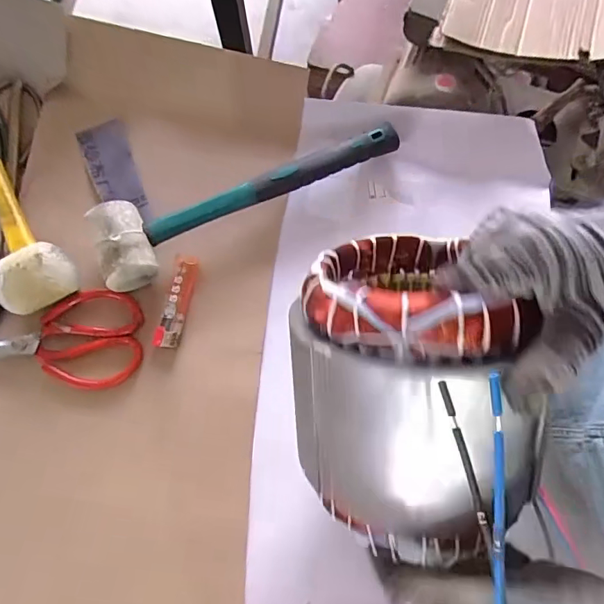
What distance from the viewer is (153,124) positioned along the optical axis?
0.450m

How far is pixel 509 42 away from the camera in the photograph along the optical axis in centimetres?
69.8

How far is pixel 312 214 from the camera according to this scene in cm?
43.6

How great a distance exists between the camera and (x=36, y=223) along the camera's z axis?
41.9cm

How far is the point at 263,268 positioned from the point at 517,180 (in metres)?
0.254

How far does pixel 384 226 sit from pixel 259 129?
0.505 ft

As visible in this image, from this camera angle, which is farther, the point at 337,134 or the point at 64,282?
the point at 337,134

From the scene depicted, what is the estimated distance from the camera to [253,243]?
44.0cm

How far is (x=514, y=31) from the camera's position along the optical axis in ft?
2.283

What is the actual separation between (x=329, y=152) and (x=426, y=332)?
25.8cm

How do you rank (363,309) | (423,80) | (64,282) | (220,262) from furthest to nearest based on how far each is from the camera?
(423,80)
(220,262)
(64,282)
(363,309)

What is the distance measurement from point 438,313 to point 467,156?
0.922 ft

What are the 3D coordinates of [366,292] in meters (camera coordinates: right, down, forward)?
(0.032, -0.005, 0.234)

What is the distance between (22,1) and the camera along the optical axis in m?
0.409

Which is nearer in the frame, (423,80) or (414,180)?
(414,180)

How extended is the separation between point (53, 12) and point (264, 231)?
26.3 cm

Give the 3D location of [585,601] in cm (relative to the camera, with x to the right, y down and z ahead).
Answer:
(13.7, 14.5, 22.8)

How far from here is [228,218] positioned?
42.9cm

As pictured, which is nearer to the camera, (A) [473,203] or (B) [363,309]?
(B) [363,309]

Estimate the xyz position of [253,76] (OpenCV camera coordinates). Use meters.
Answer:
(-0.045, -0.207, 0.433)

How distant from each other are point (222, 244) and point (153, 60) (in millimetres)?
186

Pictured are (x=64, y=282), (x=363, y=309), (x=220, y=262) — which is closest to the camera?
(x=363, y=309)

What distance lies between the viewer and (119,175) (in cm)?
44.6
